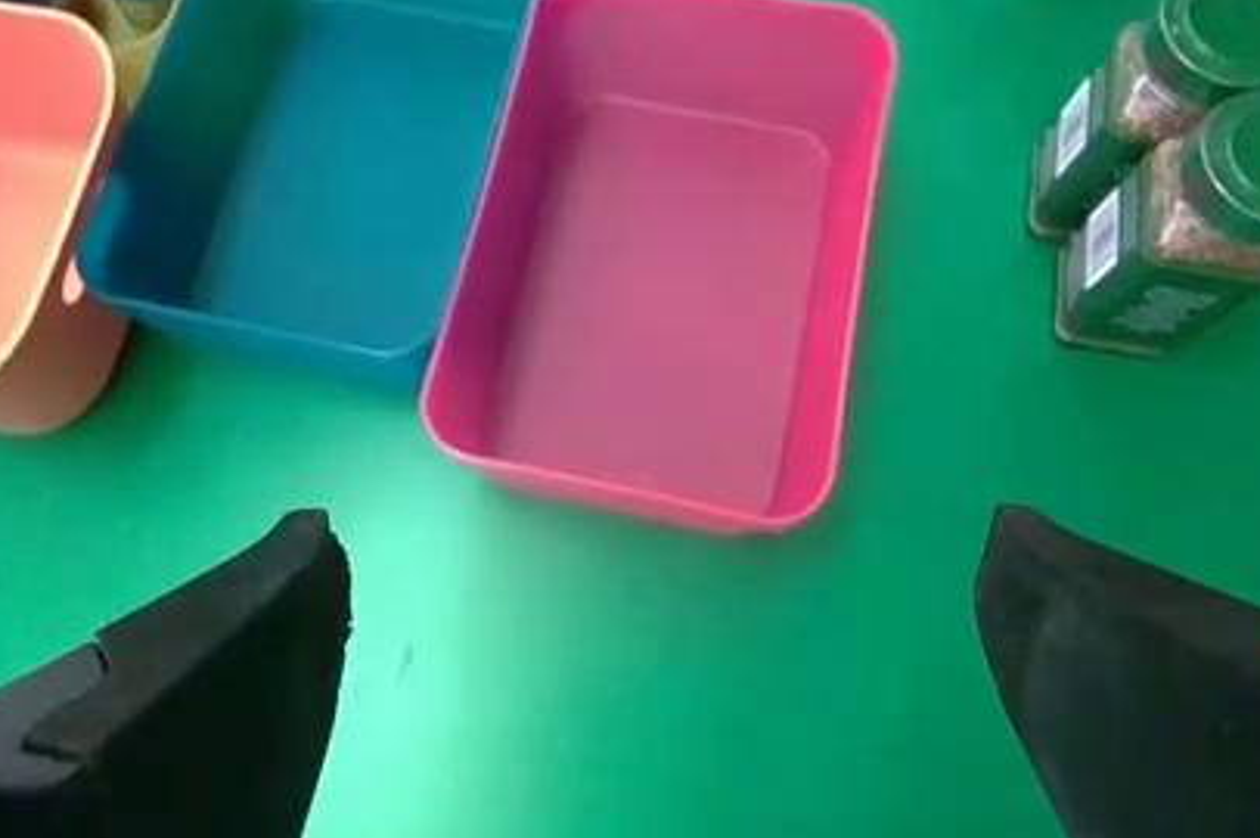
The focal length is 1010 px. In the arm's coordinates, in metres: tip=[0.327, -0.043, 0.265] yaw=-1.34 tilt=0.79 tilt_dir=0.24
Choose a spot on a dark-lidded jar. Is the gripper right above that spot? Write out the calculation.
Dark-lidded jar: at (1190, 240)
Spot straight below the gripper: (608, 768)
Error right in the picture ≈ 0.173 m
Error up in the picture ≈ 0.138 m
Picture right, in the arm's axes = (cos(yaw), sin(yaw)) = (cos(-1.34), sin(-1.34)) = (0.229, -0.973)
Picture up, in the arm's axes = (-sin(yaw), cos(yaw)) = (0.973, 0.229)
Move = error right × picture right + error up × picture up = 0.173 × (0.229, -0.973) + 0.138 × (0.973, 0.229) = (0.174, -0.137) m
Goal = tip + move = (0.327, -0.043) + (0.174, -0.137) = (0.501, -0.180) m
Distance to move = √(0.174² + (-0.137)²) = 0.221 m
Lined up (within 0.02 m)? 0.221 ≥ 0.02, so no
